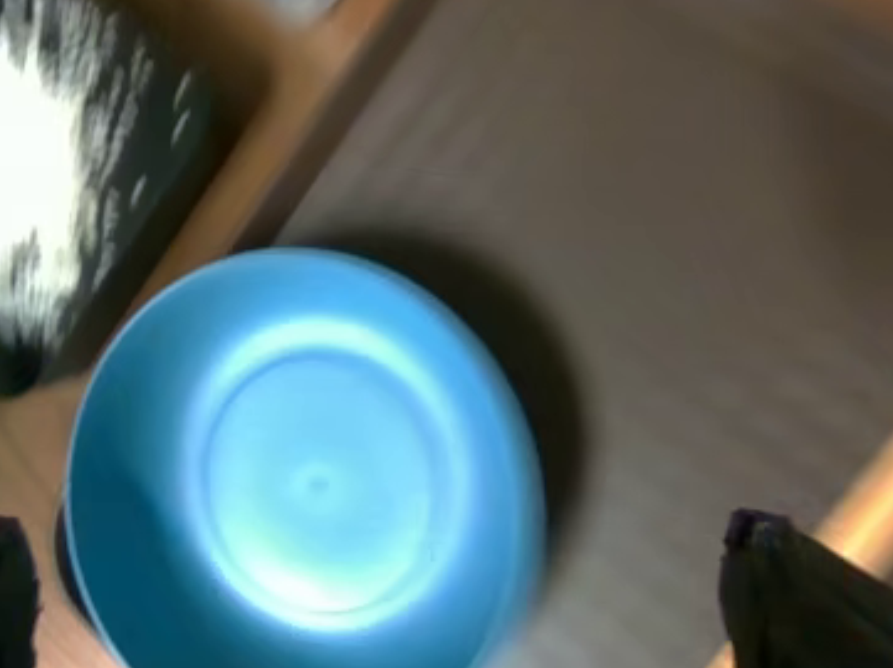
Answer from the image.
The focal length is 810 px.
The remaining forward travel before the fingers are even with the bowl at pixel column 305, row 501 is 22.4 cm.
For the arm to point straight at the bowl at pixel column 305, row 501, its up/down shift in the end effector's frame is 17.0 cm down.
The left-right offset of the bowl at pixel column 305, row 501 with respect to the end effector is 2.7 cm left.
